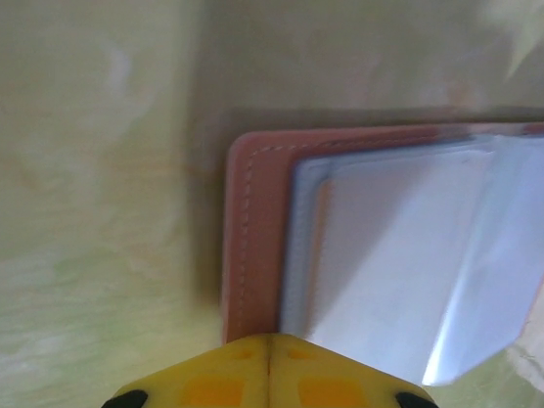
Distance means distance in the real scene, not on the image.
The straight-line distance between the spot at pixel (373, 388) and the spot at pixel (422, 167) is 6 centimetres.
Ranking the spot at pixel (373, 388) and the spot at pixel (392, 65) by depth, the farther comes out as the spot at pixel (392, 65).
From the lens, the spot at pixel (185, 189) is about 7 centimetres away.
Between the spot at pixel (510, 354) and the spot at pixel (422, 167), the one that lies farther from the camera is the spot at pixel (510, 354).
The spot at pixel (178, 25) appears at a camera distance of 6 centimetres.
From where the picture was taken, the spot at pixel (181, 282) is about 8 centimetres away.
